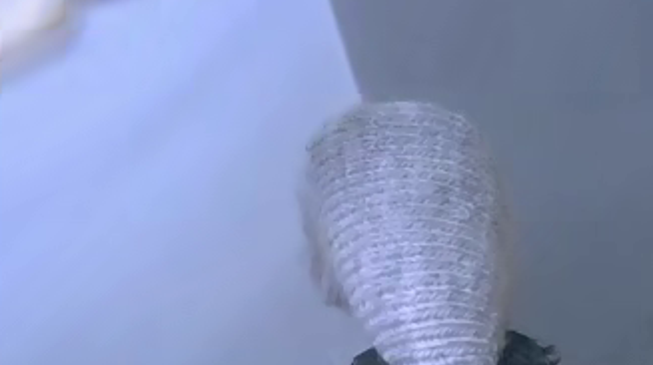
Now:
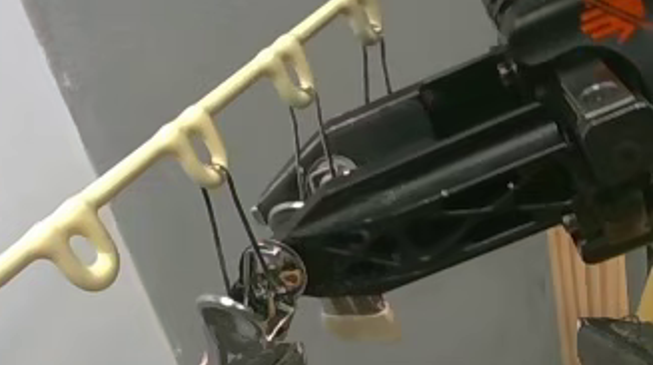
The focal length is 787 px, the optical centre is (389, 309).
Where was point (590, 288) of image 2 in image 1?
out of view
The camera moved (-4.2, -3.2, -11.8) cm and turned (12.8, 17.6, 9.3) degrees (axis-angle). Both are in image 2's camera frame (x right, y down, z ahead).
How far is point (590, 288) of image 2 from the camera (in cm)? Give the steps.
In image 1: out of view, so can't triangulate
Depth ≈ 48.9 cm
